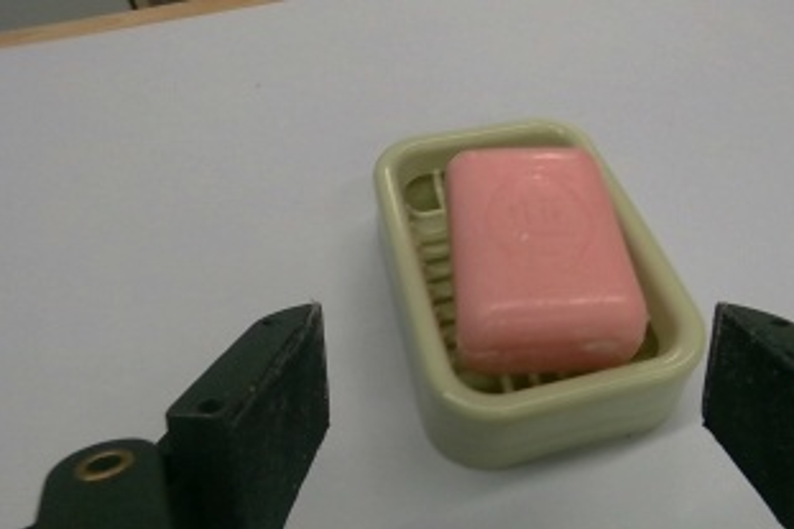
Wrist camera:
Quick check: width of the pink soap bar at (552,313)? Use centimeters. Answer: Roughly 5.2 centimeters.
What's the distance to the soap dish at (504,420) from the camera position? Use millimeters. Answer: Approximately 148 millimeters.
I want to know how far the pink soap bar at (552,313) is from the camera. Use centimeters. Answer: I'd estimate 15.2 centimeters.
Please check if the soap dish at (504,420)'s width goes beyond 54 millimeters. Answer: yes
